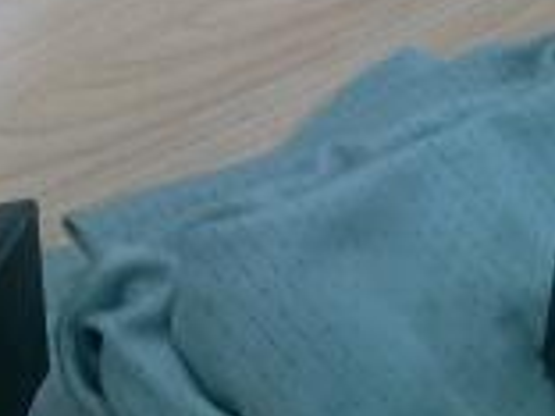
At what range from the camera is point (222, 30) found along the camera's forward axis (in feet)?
0.627

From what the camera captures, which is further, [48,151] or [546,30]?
[546,30]

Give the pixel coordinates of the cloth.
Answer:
[439, 364]

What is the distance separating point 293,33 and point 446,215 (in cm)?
10.7

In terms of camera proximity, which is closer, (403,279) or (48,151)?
(403,279)

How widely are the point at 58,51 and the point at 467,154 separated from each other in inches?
4.57

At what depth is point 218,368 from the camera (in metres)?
0.090

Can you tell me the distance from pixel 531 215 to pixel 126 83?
4.21 inches

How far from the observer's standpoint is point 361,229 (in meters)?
0.089

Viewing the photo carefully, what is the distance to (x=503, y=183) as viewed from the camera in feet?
0.330

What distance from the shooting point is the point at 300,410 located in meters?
0.091

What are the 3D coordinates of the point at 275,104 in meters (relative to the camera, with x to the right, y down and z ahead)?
(-0.001, -0.024, 0.179)

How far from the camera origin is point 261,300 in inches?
3.25

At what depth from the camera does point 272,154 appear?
6.42 inches

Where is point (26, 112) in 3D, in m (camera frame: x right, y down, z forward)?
(-0.056, -0.022, 0.170)

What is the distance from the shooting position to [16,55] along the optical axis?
17.9 centimetres
